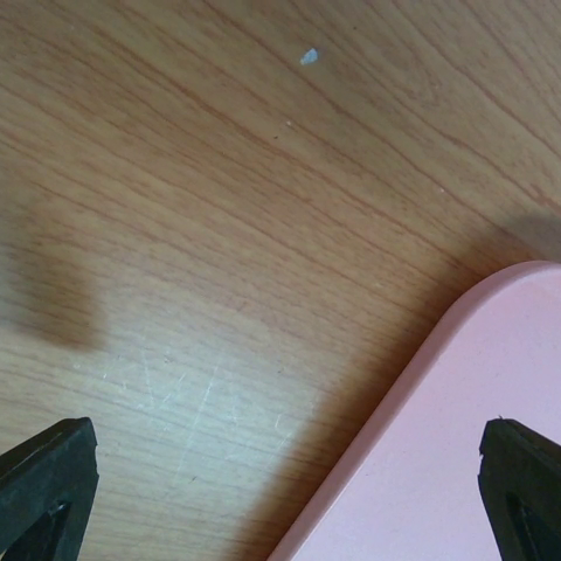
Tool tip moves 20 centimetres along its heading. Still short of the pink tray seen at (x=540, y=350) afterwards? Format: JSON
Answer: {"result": false}
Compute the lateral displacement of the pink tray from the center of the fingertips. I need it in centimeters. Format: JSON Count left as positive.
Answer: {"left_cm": -8.9}
